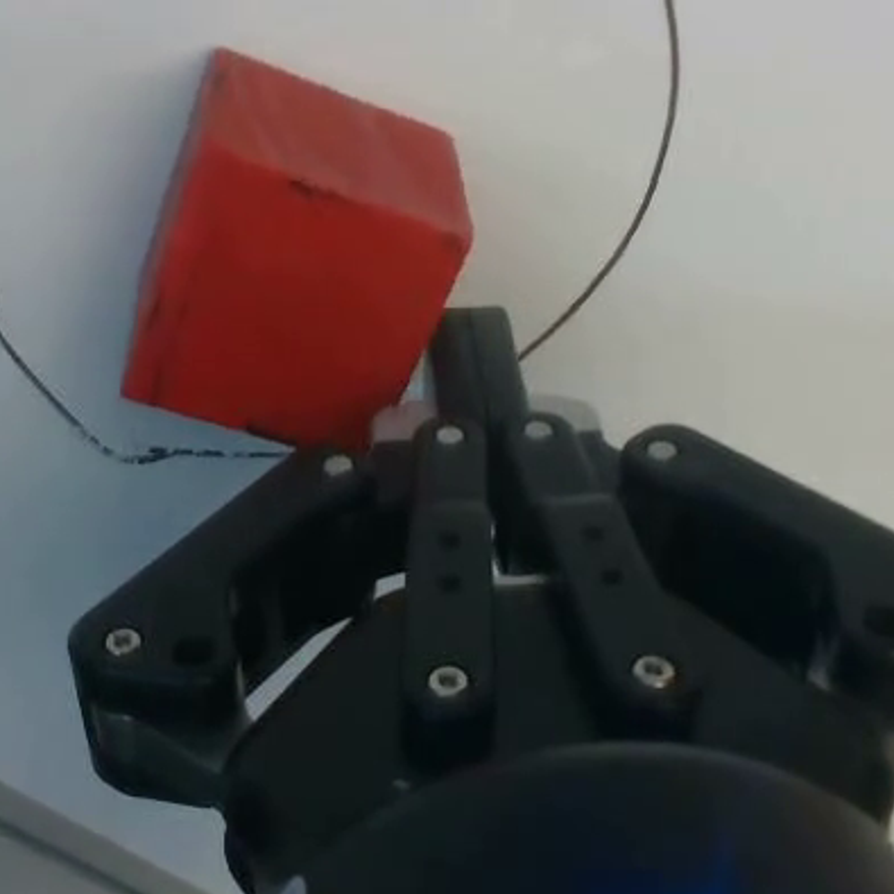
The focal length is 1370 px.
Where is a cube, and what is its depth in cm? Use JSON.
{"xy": [290, 250], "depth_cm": 22.6}
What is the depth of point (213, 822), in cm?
39.8
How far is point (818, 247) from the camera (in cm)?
29.2
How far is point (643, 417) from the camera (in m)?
0.317
